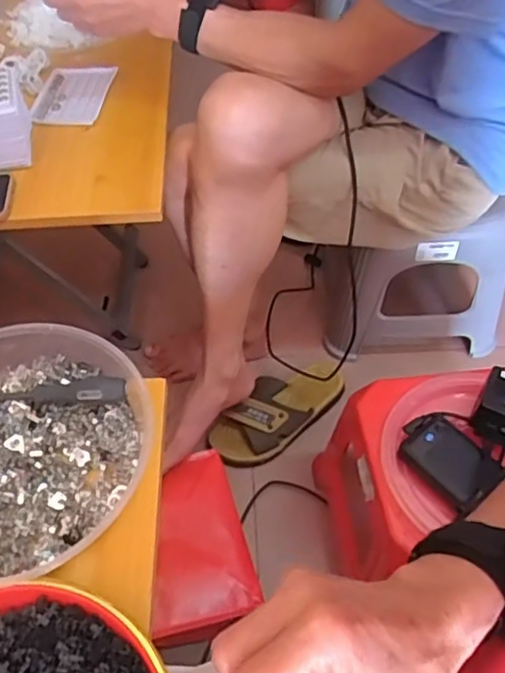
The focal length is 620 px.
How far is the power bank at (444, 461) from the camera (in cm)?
71.8
